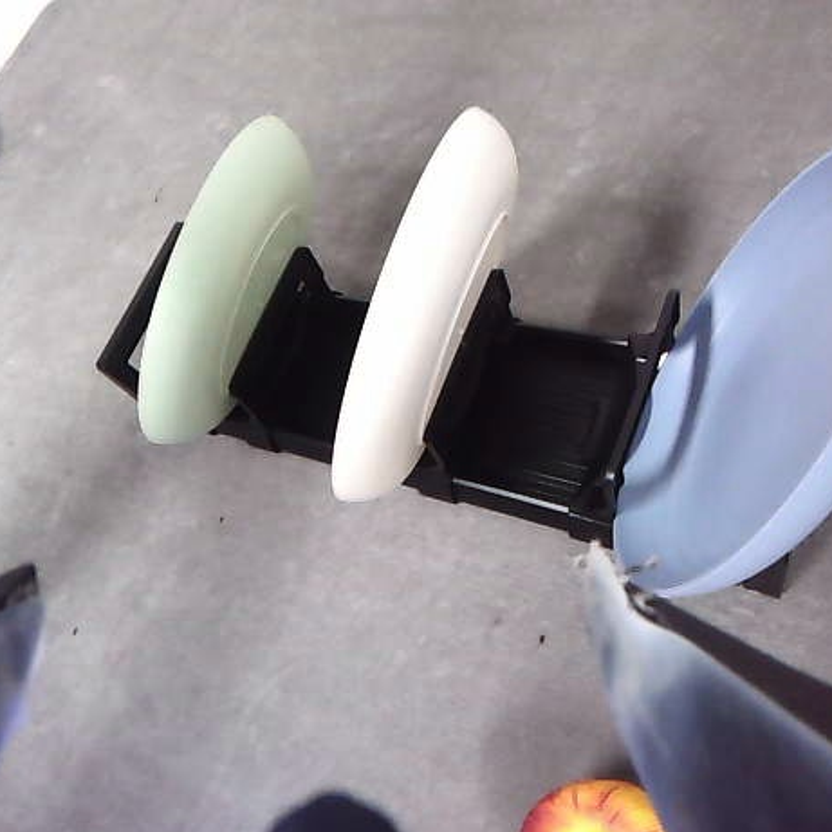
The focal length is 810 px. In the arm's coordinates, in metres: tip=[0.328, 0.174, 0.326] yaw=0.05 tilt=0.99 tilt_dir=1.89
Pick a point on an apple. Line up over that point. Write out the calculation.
Apple: pixel (596, 829)
Going straight down, the gripper lands at: (545, 809)
Offset right in the picture ≈ 0.019 m
Offset up in the picture ≈ -0.008 m
Picture right, in the arm's axes = (cos(yaw), sin(yaw)) = (cos(0.05), sin(0.05)) = (0.999, 0.050)
Picture up, in the arm's axes = (-sin(yaw), cos(yaw)) = (-0.050, 0.999)
Move = offset right × picture right + offset up × picture up = 0.019 × (0.999, 0.050) + (-0.008) × (-0.050, 0.999) = (0.019, -0.007) m
Goal = tip + move = (0.328, 0.174) + (0.019, -0.007) = (0.347, 0.167) m
Length of the move = √(0.019² + (-0.007)²) = 0.02025 m
Lined up before the move (within 0.02 m)? 0.02025 ≥ 0.02, so no
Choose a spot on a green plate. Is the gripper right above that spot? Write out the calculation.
Green plate: pixel (226, 271)
Going straight down, the gripper lands at: (545, 809)
Offset right in the picture ≈ -0.106 m
Offset up in the picture ≈ 0.231 m
Picture right, in the arm's axes = (cos(yaw), sin(yaw)) = (cos(0.05), sin(0.05)) = (0.999, 0.050)
Picture up, in the arm's axes = (-sin(yaw), cos(yaw)) = (-0.050, 0.999)
Move = offset right × picture right + offset up × picture up = -0.106 × (0.999, 0.050) + 0.231 × (-0.050, 0.999) = (-0.117, 0.225) m
Goal = tip + move = (0.328, 0.174) + (-0.117, 0.225) = (0.211, 0.399) m
Length of the move = √((-0.117)² + 0.225²) = 0.254 m
Lined up (within 0.02 m)? 0.254 ≥ 0.02, so no
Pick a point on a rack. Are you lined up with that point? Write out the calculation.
Rack: pixel (542, 425)
Going straight down, the gripper lands at: (545, 809)
Offset right in the picture ≈ 0.021 m
Offset up in the picture ≈ 0.202 m
Picture right, in the arm's axes = (cos(yaw), sin(yaw)) = (cos(0.05), sin(0.05)) = (0.999, 0.050)
Picture up, in the arm's axes = (-sin(yaw), cos(yaw)) = (-0.050, 0.999)
Move = offset right × picture right + offset up × picture up = 0.021 × (0.999, 0.050) + 0.202 × (-0.050, 0.999) = (0.011, 0.203) m
Goal = tip + move = (0.328, 0.174) + (0.011, 0.203) = (0.339, 0.377) m
Length of the move = √(0.011² + 0.203²) = 0.203 m
Lined up (within 0.02 m)? 0.203 ≥ 0.02, so no
